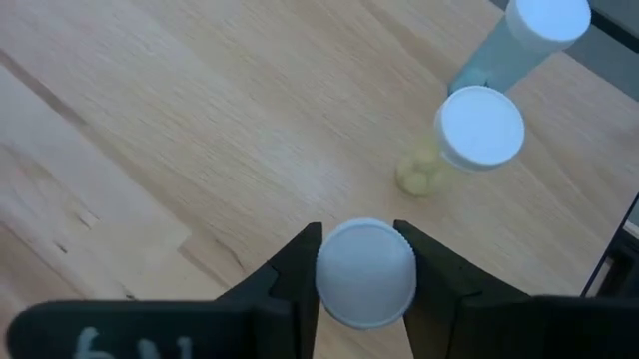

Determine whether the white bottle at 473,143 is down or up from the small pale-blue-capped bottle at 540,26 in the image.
Down.
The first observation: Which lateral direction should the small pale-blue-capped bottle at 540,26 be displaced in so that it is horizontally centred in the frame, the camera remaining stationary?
Left.
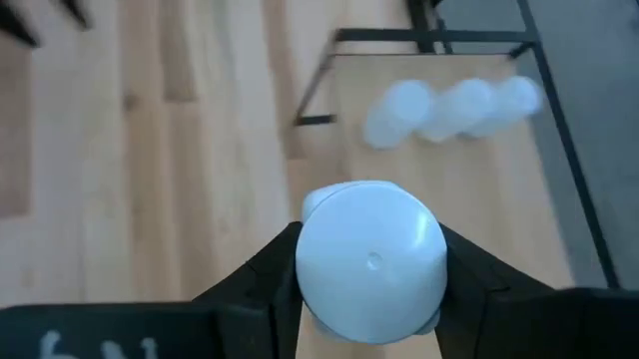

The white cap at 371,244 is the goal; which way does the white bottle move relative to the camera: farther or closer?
Closer.
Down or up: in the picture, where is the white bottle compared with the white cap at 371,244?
Up.
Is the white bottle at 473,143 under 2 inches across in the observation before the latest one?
Yes.
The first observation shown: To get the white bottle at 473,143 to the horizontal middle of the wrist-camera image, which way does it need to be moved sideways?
Left.
